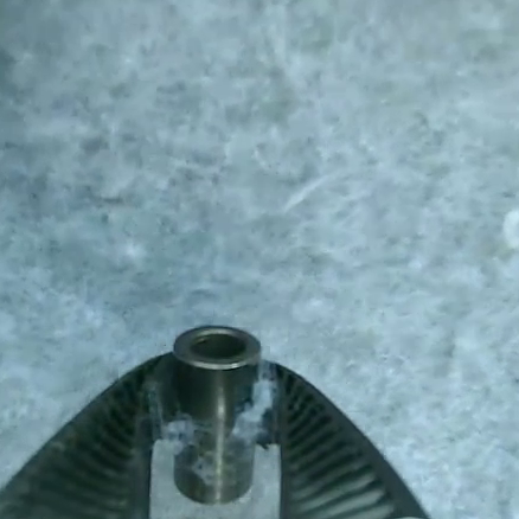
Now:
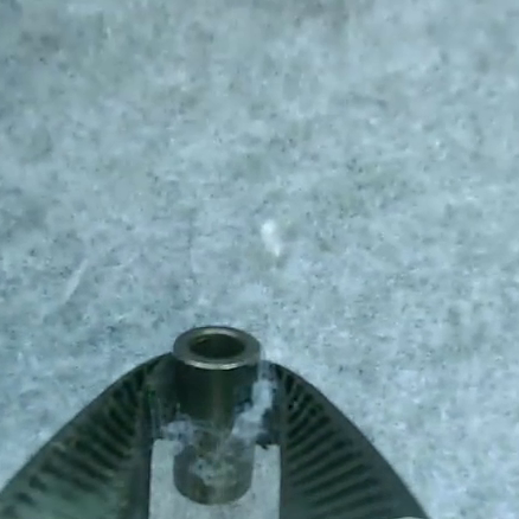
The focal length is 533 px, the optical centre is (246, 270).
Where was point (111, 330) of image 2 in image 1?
[310, 259]
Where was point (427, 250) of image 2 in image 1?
out of view
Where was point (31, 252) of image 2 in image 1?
[258, 148]
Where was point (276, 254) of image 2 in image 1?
[507, 246]
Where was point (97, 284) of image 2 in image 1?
[314, 208]
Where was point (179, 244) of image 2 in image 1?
[414, 199]
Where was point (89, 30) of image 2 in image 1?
out of view
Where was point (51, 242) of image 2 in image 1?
[283, 145]
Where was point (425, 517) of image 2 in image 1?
on the gripper
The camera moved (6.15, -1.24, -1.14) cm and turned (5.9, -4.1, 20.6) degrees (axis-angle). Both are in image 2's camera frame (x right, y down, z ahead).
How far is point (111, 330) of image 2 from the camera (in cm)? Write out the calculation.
Match in image 1: (310, 259)
Lens distortion: small
Corrected for the turn = (310, 259) rotated by (-5.9, 4.1, -20.6) degrees = (350, 284)
Disparity in x = 350 - 111 = 239 px
Pixels from centre = 350 - 246 = 104 px
Depth = (focal length * move right - pixels from centre * move ahead) / disparity = (533 * 6.15 - 104 * (-1.14)) / 239 = (3277.95 - (-118.56)) / 239 = 3396.51 / 239 = 14.2 cm
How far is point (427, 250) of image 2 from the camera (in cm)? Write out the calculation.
Match in image 1: out of view, so can't triangulate
Depth ~ 13.7 cm
